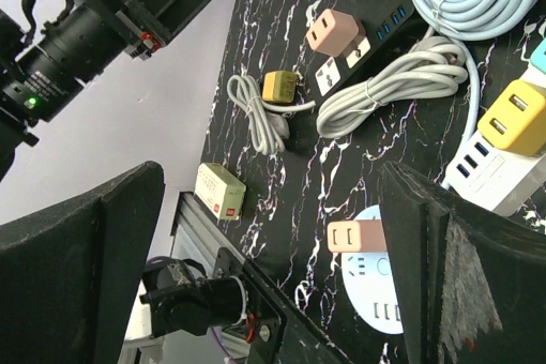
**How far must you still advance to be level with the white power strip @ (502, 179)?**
about 6.9 centimeters

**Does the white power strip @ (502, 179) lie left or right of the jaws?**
right

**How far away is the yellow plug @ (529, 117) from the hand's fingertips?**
about 16.8 centimeters

